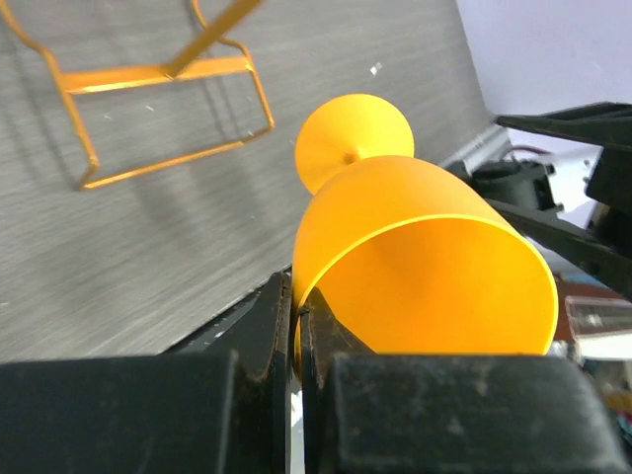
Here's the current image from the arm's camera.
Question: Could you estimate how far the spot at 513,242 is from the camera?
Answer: Approx. 5.3 inches

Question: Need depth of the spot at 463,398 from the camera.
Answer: Approx. 1.3 inches

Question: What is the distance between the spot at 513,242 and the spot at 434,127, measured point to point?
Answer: Approx. 20.9 inches

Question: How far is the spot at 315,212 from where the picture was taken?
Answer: Approx. 5.4 inches

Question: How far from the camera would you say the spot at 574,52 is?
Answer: Approx. 26.4 inches

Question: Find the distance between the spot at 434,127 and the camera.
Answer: Approx. 24.7 inches

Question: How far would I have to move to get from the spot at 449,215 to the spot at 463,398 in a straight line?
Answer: Approx. 3.2 inches

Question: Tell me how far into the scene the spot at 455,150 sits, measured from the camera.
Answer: Approx. 26.1 inches

